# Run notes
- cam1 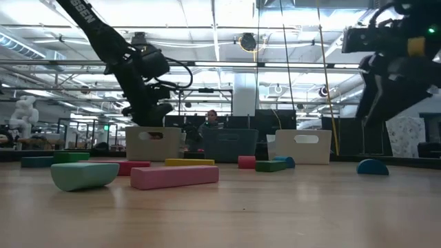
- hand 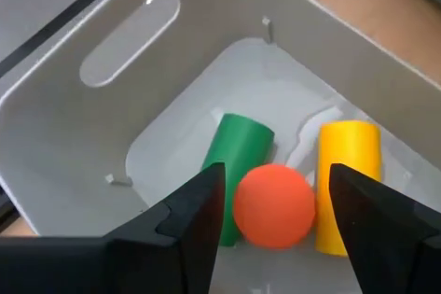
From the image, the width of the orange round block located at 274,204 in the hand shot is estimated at 28 mm.
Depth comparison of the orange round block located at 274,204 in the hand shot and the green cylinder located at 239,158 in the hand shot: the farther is the green cylinder.
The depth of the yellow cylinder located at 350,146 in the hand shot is 135 mm.
